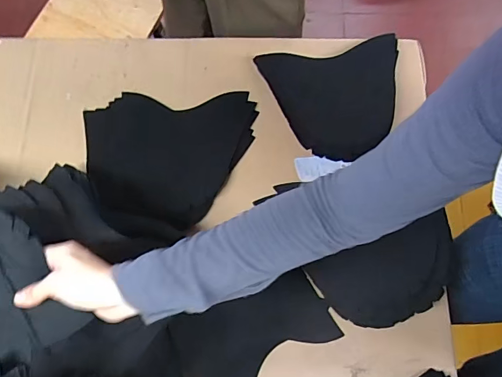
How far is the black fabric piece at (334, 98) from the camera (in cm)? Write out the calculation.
Edges: (253, 61), (396, 61)
True size ≈ 25.1 cm
Apparent size = 396 − 253 = 143 px
Focal length ≈ 410 px
Depth = focal length × true size / apparent size = 410 × 25.1 / 143 = 72.0 cm
